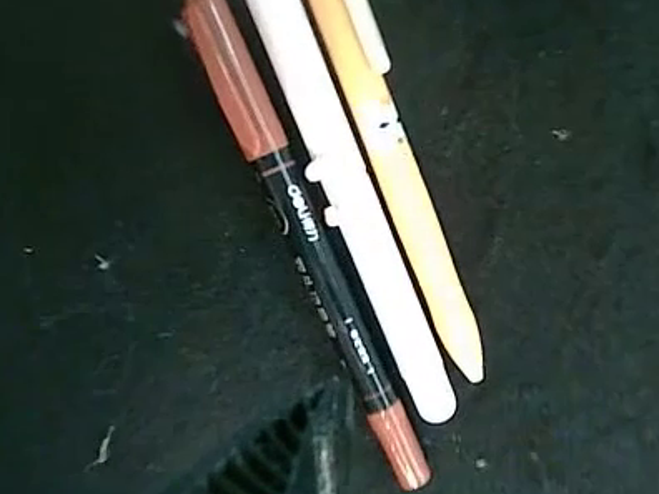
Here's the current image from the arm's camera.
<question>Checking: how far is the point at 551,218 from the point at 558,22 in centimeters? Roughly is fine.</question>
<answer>Approximately 5 cm</answer>
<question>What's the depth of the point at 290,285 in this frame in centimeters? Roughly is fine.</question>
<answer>Approximately 21 cm</answer>
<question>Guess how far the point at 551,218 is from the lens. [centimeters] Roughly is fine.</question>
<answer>Approximately 21 cm</answer>
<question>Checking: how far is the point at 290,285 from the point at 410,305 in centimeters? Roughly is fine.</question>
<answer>Approximately 3 cm</answer>
